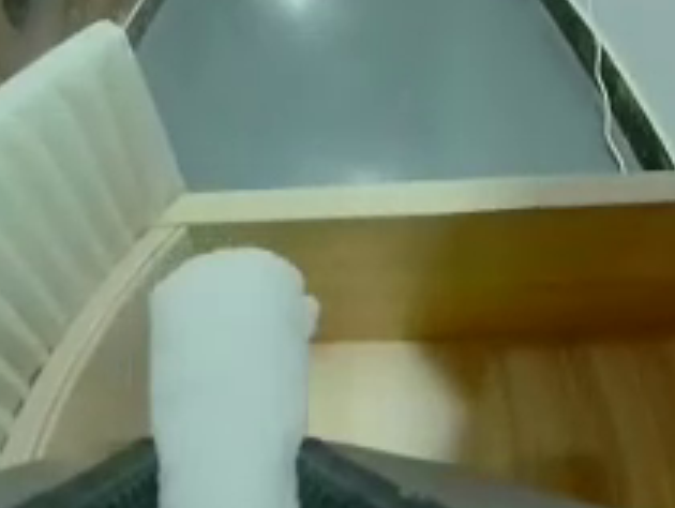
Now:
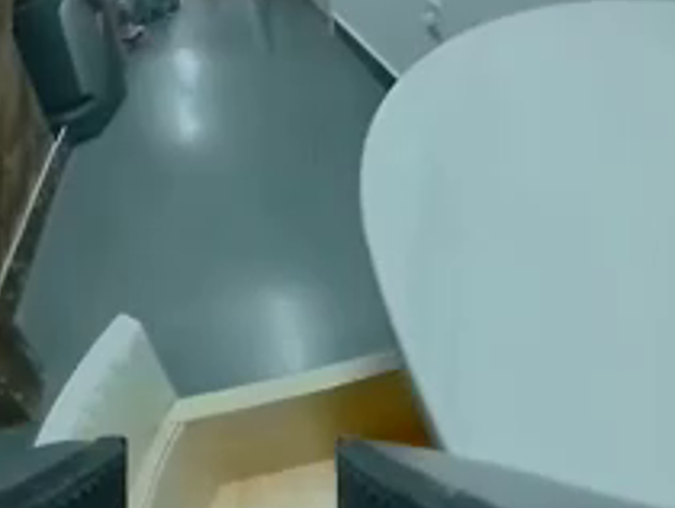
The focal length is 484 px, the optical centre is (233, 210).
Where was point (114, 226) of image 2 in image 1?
[200, 76]
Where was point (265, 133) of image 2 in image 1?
[379, 1]
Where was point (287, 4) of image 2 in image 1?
out of view
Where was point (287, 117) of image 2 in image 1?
out of view
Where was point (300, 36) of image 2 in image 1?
out of view
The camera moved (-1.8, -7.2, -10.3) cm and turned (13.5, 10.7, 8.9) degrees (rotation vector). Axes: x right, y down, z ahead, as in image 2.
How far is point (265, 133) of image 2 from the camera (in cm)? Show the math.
Same point in image 1: (379, 1)
Lens distortion: too large to triangulate
Depth ~ 176.9 cm
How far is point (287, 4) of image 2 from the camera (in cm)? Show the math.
Same point in image 1: out of view, so can't triangulate
Depth ~ 309.1 cm
